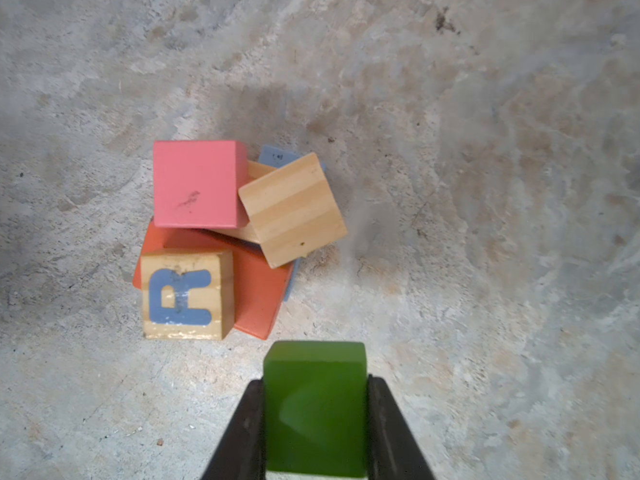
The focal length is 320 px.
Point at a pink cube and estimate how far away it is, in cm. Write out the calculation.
Pixel: (200, 169)
Edges: (153, 184), (244, 184)
Size in pixels = 244 - 153 = 91 px
True size ≈ 3.3 cm
Distance = focal length × true size / size in pixels = 320 × 3.3 / 91 = 11.6 cm
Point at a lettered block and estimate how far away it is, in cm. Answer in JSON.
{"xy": [187, 280], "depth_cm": 11.7}
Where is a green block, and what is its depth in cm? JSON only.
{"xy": [313, 372], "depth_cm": 8.5}
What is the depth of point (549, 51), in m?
0.147
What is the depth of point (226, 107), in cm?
15.8
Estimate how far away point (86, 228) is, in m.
0.165
